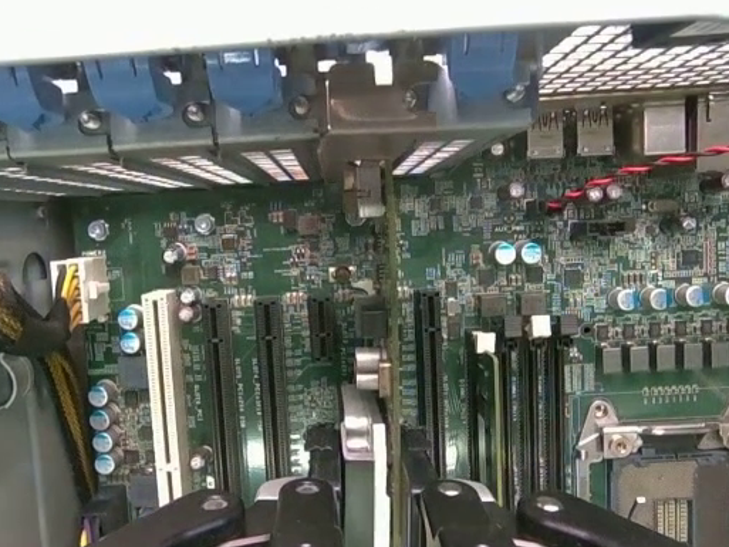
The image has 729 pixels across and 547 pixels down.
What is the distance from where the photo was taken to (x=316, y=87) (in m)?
0.106

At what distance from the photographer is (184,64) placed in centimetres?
10.0

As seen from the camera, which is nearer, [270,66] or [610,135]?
[270,66]

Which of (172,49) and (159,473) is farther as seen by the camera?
(159,473)

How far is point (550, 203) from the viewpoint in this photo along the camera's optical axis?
0.658 feet

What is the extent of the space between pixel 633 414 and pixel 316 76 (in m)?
0.191

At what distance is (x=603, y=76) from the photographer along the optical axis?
0.161 meters

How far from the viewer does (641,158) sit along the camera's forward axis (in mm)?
197

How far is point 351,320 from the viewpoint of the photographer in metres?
0.218

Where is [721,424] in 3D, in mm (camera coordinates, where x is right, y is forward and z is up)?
(140, 226, -59)

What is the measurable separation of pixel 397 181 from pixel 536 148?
5.1cm

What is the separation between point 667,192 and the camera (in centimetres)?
22.0

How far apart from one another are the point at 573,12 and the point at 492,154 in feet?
0.493

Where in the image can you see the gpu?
(365, 344)

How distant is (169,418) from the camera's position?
0.207 m

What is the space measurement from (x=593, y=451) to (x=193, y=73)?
0.670 ft

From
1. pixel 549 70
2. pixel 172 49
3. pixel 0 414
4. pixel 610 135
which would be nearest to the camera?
pixel 172 49

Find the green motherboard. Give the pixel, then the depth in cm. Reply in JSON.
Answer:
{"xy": [675, 245], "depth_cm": 22.2}

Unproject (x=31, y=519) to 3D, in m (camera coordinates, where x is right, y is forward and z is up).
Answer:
(-0.114, 0.186, -0.085)
